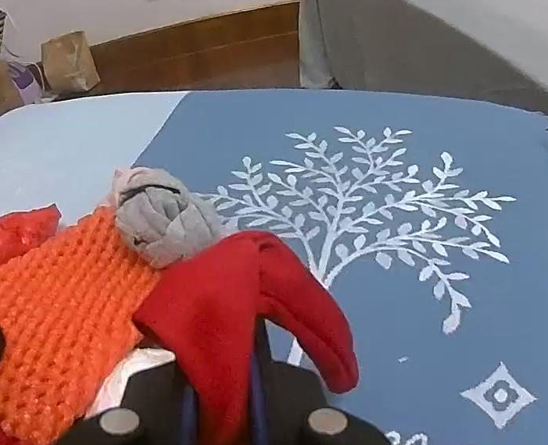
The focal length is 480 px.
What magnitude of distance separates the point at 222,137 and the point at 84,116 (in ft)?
0.575

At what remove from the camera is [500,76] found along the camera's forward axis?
2.087 ft

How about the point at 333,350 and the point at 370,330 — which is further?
the point at 370,330

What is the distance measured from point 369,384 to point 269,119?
0.819 feet

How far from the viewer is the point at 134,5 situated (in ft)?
6.186

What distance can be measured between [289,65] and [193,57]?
18.29 inches

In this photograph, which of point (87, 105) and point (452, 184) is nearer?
point (452, 184)

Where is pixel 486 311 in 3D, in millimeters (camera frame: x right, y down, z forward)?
(107, 44, 220)

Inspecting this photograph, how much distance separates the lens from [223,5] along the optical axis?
1966mm

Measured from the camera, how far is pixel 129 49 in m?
1.980

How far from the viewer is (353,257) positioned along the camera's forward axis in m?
0.260

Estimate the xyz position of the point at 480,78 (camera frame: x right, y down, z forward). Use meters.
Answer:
(0.335, -0.227, 0.694)

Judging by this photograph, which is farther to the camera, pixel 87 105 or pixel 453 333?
pixel 87 105

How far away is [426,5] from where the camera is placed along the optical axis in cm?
84.1

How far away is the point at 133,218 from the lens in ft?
0.773

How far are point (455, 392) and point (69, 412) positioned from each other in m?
0.158

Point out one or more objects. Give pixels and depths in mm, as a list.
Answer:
- red cloth (242, 304): 107 mm

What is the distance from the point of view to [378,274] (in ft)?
0.816
